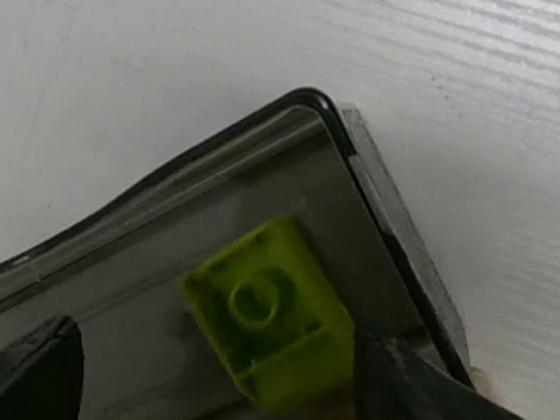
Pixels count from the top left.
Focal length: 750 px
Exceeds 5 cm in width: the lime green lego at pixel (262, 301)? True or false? False.
